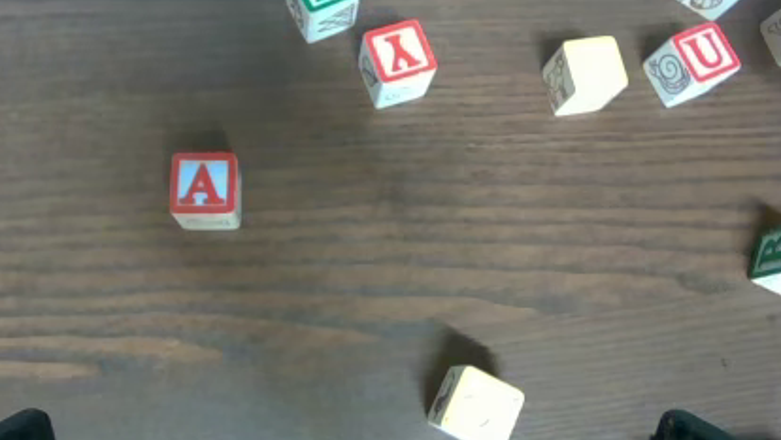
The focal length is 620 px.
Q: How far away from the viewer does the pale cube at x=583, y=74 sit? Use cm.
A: 31.5
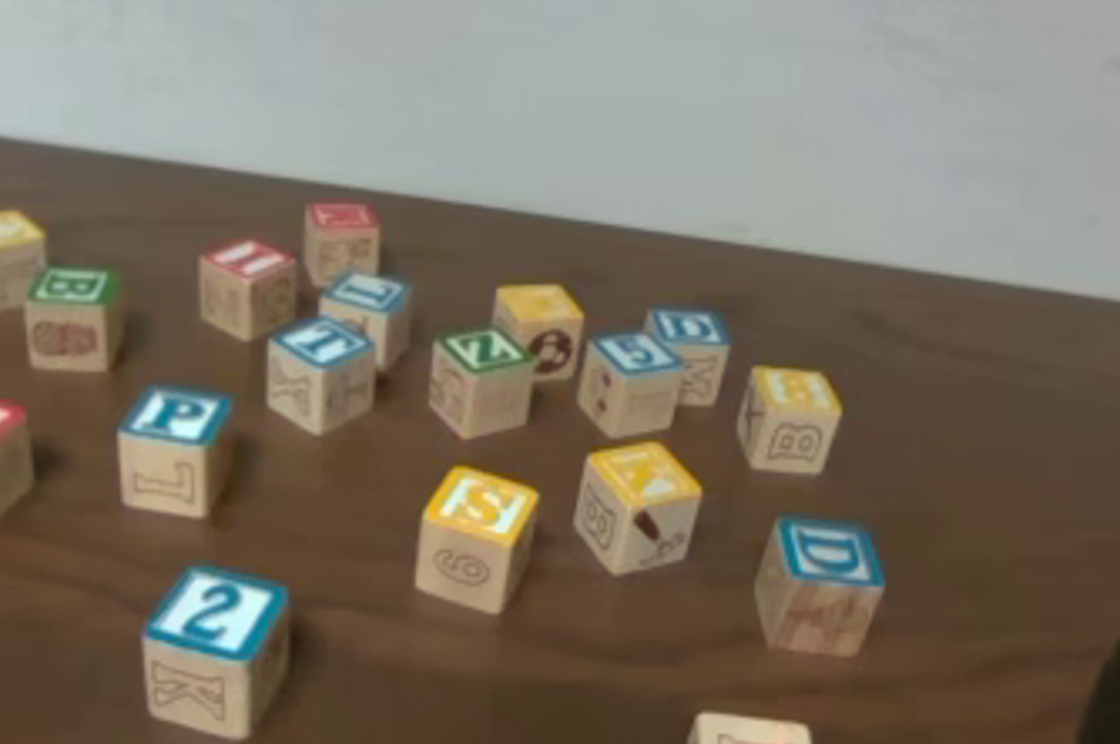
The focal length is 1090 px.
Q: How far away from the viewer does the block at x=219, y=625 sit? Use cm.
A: 28.3
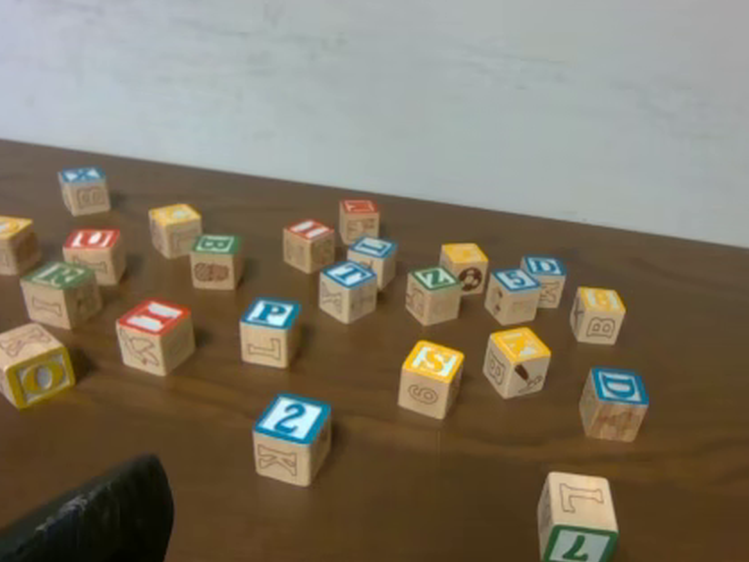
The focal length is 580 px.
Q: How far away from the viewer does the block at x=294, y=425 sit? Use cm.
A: 28.3
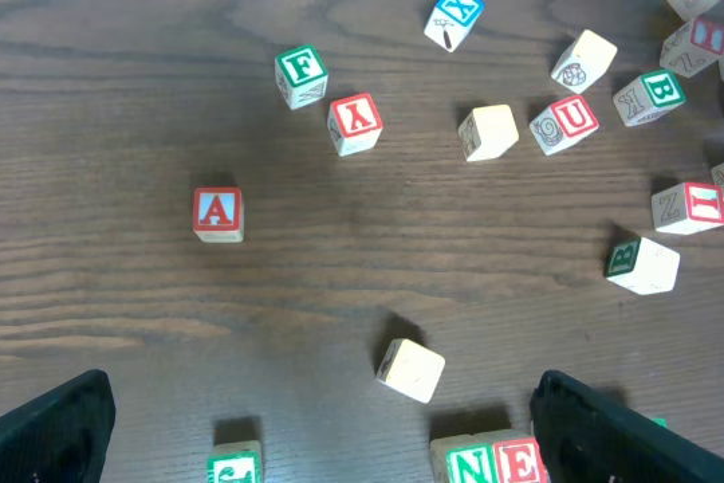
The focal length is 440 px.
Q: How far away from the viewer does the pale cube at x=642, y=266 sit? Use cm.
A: 30.1
